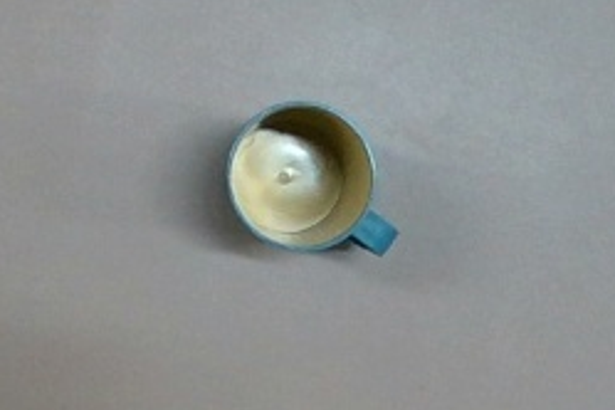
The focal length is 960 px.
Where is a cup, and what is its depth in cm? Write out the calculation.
Location: (300, 166)
Edges: (312, 102), (312, 250)
Apparent size = 250 − 102 = 148 px
Actual size ≈ 9.2 cm
Distance from the camera = focal length × actual size ÷ apparent size = 960 × 9.2 ÷ 148 = 59.7 cm
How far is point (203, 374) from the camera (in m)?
0.632
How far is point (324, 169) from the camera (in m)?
0.618
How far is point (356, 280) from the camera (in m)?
0.626
